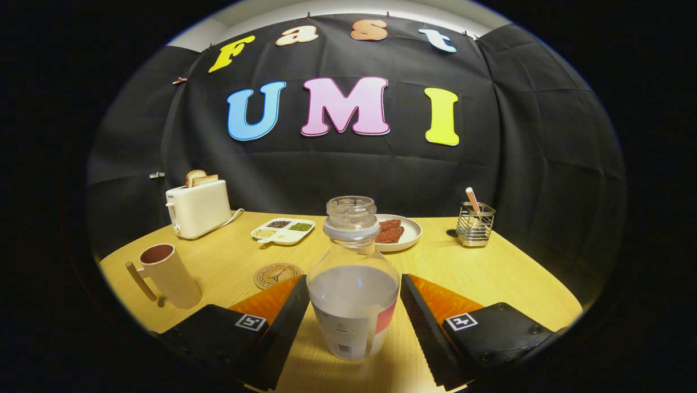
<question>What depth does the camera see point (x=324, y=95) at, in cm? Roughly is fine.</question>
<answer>approximately 64 cm</answer>
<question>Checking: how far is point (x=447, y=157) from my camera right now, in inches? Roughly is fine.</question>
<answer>approximately 26 in</answer>
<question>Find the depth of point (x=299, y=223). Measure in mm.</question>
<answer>approximately 518 mm</answer>
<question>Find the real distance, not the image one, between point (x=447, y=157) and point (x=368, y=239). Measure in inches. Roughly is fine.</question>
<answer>approximately 28 in</answer>
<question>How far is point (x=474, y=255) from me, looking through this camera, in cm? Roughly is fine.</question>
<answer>approximately 32 cm</answer>
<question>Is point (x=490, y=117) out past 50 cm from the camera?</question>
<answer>yep</answer>
